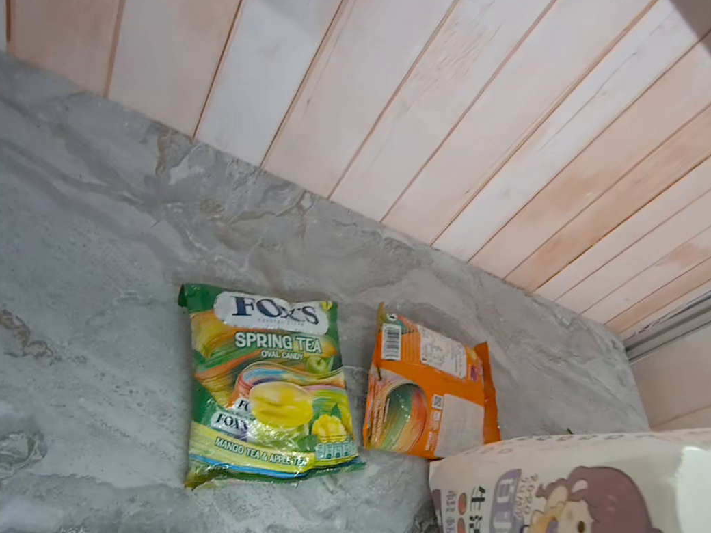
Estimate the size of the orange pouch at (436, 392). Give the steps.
Actual size ≈ 11.6 cm
Edge pixels: (426, 459), (445, 335)
Size in the image = √((445 - 426)² + (459 - 335)²) = 125 px
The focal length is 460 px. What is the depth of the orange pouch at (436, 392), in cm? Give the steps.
Distance = focal length · actual size / size in the image = 460 · 11.6 / 125 = 42.7 cm
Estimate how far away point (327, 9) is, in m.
0.360
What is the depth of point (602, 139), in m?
0.487
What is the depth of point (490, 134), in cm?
46.9
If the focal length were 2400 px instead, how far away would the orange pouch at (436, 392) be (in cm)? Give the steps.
Distance = focal length · actual size / size in the image = 2400 · 11.6 / 125 = 222.7 cm
